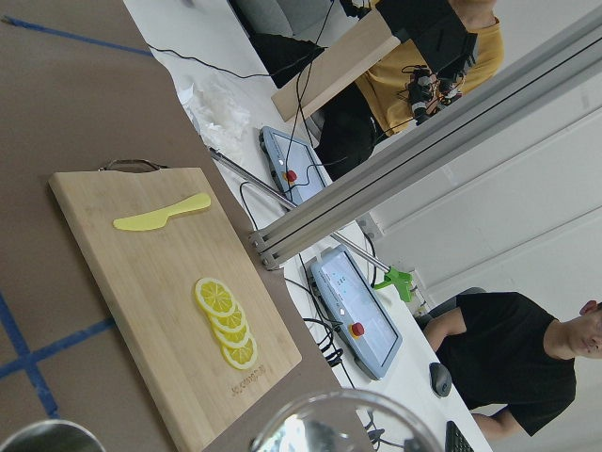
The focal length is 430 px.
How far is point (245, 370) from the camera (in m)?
0.538
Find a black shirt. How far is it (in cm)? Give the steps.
Pixel: (499, 363)
Endpoints: (491, 403), (535, 303)
Size in the image = sqrt((535 - 491)^2 + (403 - 303)^2) = 109 px
Real size ≈ 39.9 cm
Distance from the camera = focal length * real size / size in the image = 430 * 39.9 / 109 = 157.4 cm
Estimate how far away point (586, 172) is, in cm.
211.4
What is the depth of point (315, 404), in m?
0.624
